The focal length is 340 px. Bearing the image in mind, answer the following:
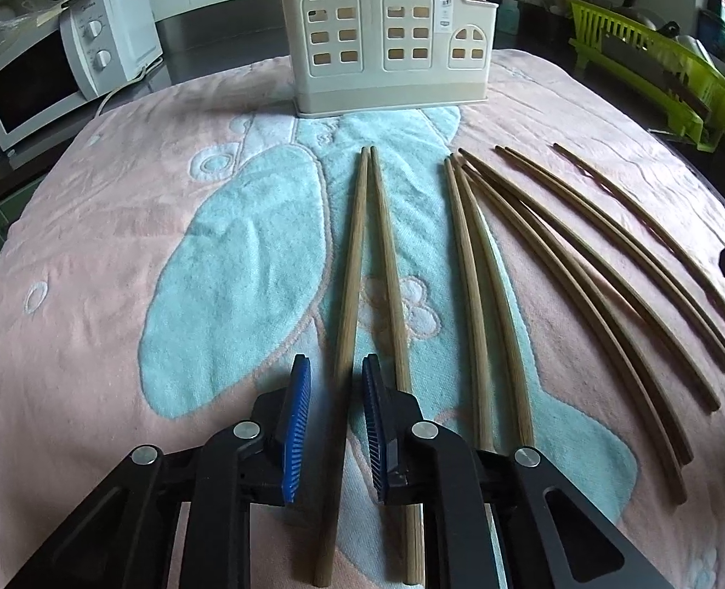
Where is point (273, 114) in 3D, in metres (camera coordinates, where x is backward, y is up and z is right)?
(-0.275, 0.167, -0.080)

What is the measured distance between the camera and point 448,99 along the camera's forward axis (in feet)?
0.913

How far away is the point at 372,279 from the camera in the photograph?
0.161 m

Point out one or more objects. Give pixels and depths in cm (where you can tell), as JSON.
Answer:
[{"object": "cream utensil holder", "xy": [386, 35], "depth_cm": 21.7}, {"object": "white microwave", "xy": [61, 78]}]

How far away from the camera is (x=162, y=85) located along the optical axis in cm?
43.9

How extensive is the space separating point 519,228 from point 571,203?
0.203ft

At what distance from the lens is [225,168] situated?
0.220 metres

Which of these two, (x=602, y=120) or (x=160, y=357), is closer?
(x=160, y=357)

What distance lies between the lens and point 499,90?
12.44 inches

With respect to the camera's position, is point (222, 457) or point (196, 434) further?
point (196, 434)

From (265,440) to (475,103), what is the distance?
337 millimetres

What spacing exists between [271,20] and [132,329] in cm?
100.1

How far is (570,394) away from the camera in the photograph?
0.123 metres

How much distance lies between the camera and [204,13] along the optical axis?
0.632m

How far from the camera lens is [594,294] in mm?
147

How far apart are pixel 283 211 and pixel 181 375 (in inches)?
4.25

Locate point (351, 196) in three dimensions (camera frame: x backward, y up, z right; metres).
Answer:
(-0.196, 0.058, -0.006)

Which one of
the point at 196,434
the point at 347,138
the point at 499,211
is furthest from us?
the point at 347,138
